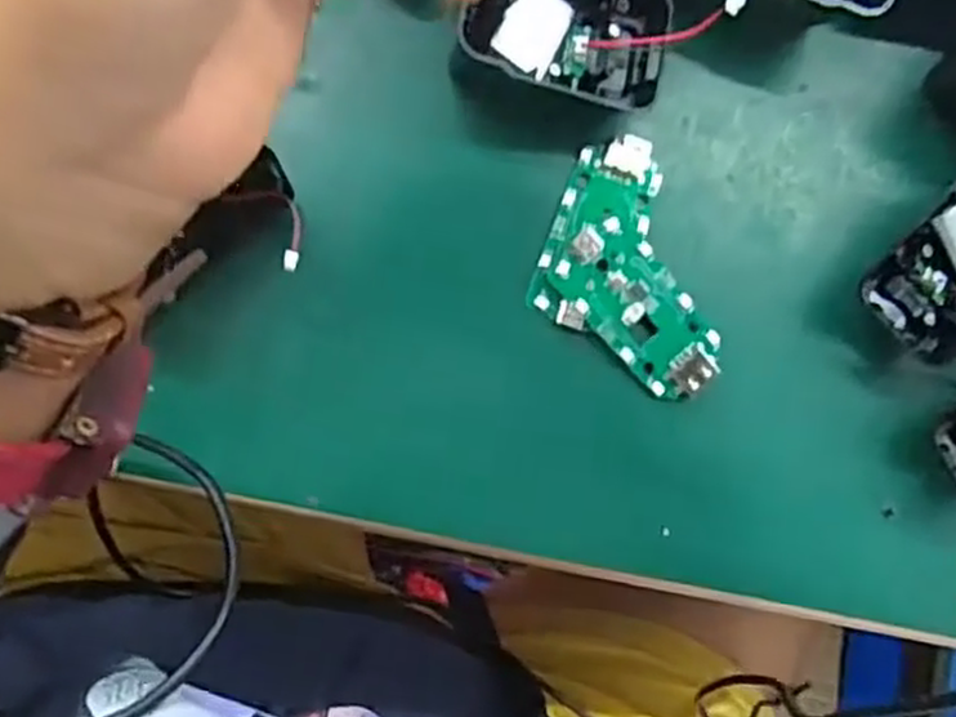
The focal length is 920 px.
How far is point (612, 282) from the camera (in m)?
0.30
